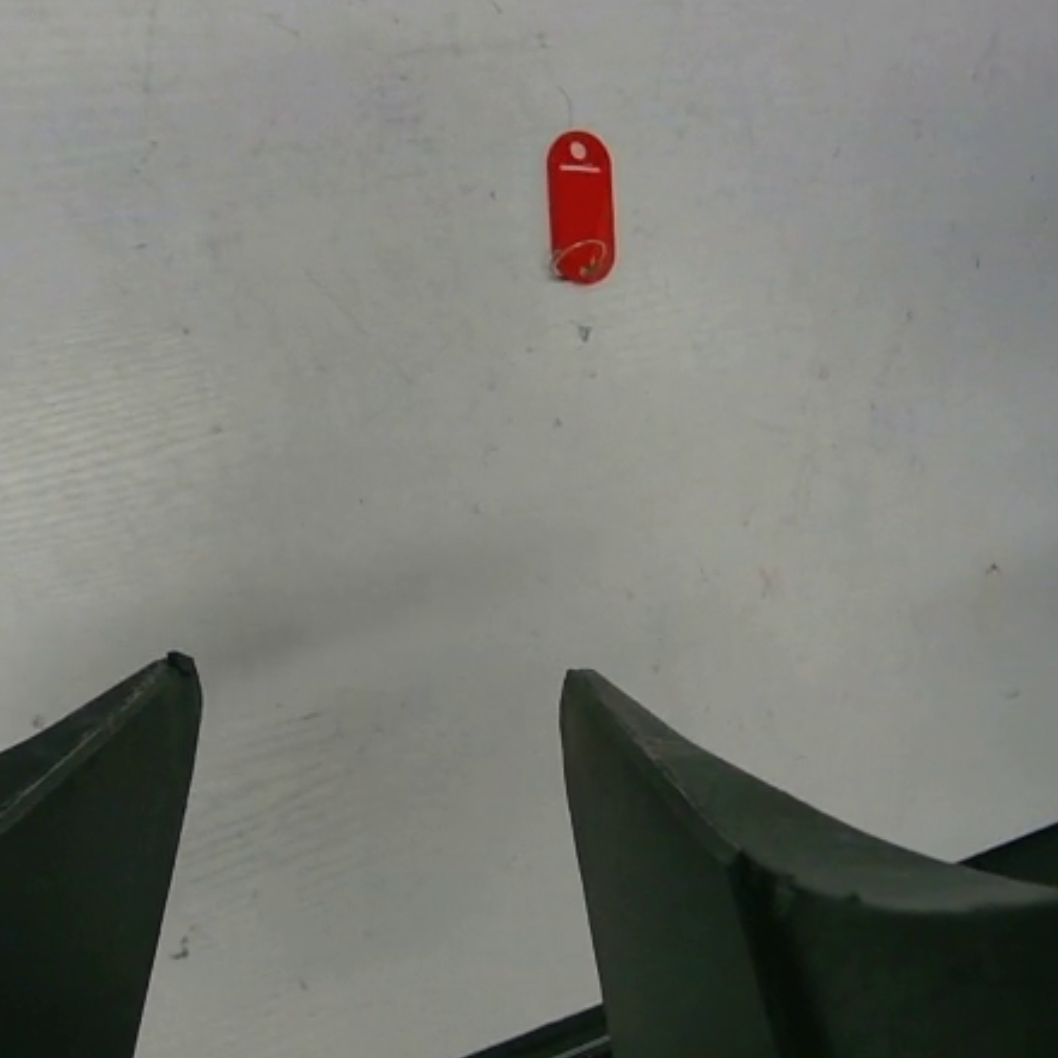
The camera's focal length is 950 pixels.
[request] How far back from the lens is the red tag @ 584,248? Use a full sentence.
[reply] The camera sees the red tag @ 584,248 at a depth of 30.2 centimeters.
